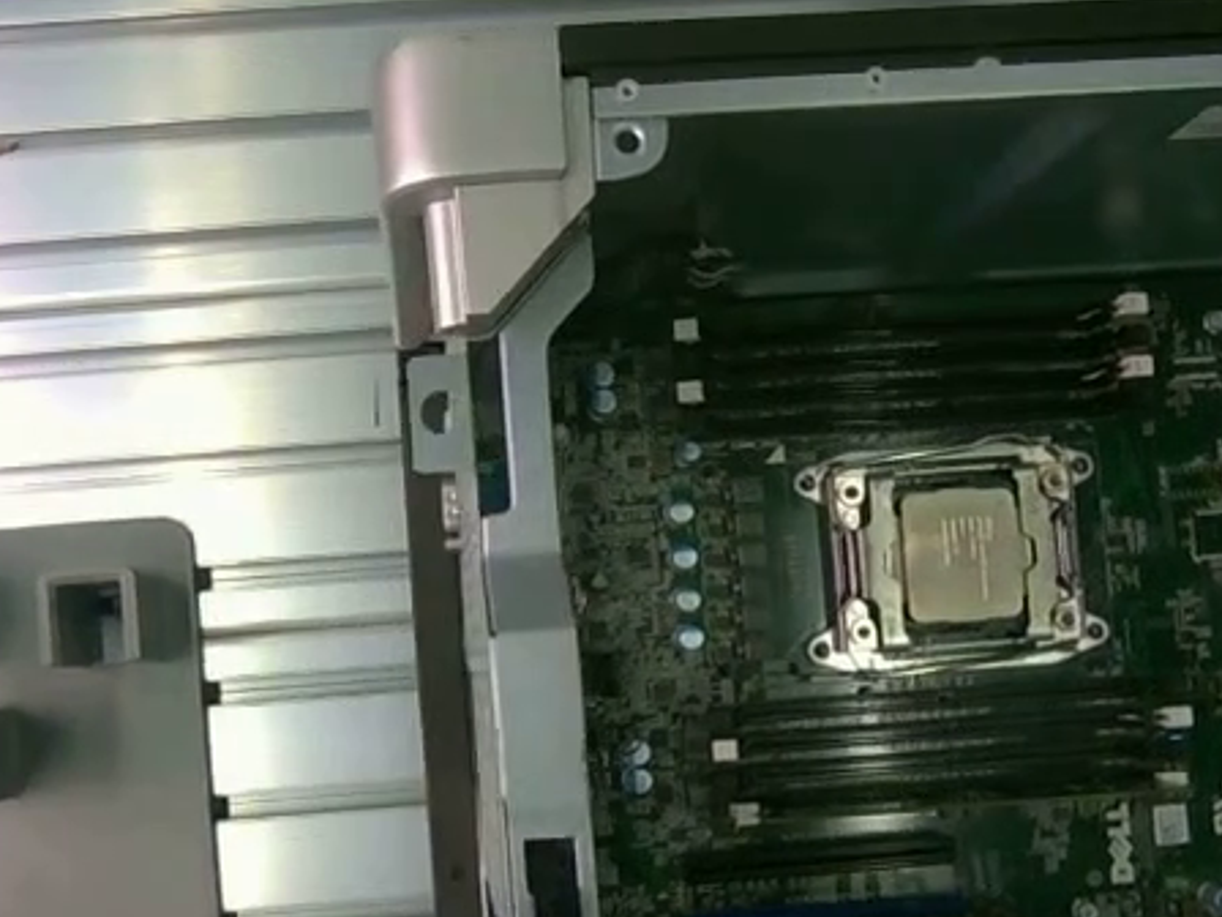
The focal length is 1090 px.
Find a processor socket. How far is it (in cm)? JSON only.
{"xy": [956, 541], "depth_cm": 35.4}
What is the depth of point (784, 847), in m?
0.35
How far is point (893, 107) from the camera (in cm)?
21.7
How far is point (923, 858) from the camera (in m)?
0.36
